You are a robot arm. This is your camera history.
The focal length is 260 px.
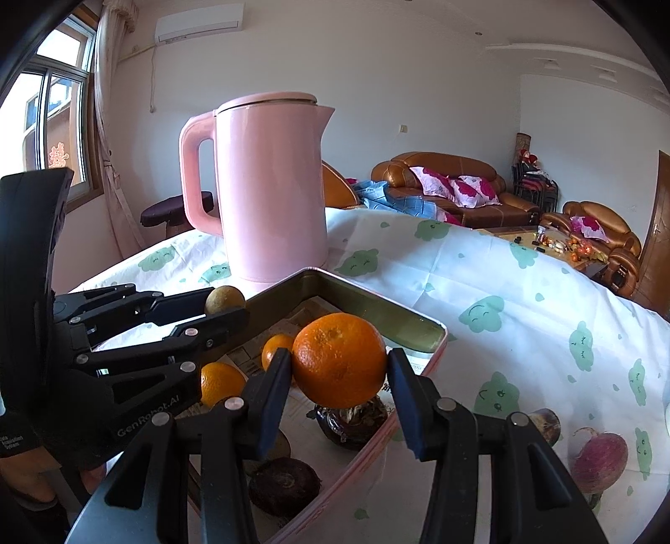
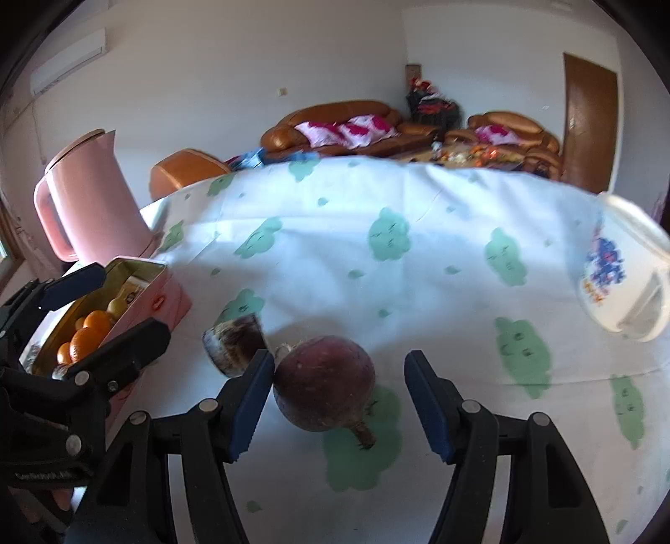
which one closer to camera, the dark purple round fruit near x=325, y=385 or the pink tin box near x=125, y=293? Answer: Between the dark purple round fruit near x=325, y=385 and the pink tin box near x=125, y=293, the one more in the foreground is the dark purple round fruit.
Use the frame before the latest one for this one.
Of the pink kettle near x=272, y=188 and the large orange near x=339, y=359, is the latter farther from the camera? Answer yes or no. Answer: No
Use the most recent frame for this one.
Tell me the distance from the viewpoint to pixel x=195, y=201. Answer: From the lens, pixel x=195, y=201 is about 33.6 cm away.
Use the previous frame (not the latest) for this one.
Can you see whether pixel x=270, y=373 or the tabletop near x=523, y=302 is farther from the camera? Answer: Given pixel x=270, y=373 and the tabletop near x=523, y=302, the farther one from the lens is the tabletop near x=523, y=302.
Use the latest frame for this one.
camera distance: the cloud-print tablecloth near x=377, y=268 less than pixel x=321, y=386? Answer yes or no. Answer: No
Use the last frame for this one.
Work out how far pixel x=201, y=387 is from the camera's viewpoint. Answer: Pixel x=201, y=387 appears at a camera distance of 15.3 cm.
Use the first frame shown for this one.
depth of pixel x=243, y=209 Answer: The picture puts pixel x=243, y=209 at a depth of 26.4 cm.
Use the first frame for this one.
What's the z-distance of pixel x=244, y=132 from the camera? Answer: Pixel x=244, y=132 sits 21.6 cm from the camera.
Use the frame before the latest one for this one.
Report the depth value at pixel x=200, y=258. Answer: Looking through the camera, pixel x=200, y=258 is about 36.8 cm away.
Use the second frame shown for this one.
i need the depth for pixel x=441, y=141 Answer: From the lens, pixel x=441, y=141 is about 277.0 cm away.
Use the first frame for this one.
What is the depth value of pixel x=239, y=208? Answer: Pixel x=239, y=208 sits 26.5 cm from the camera.
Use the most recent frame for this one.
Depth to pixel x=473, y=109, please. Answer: From the lens, pixel x=473, y=109 is about 278.9 cm away.
